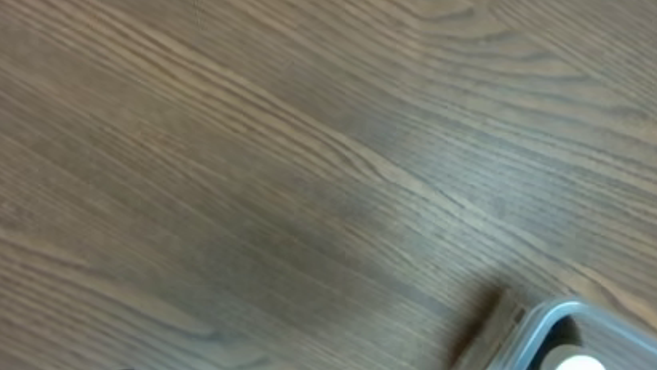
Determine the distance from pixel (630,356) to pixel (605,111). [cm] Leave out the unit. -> 18.1
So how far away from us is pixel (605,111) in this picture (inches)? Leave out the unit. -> 13.9
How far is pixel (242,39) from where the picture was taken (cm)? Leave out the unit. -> 36.8
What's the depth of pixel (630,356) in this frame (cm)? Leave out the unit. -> 35.0
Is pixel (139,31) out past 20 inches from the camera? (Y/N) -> N
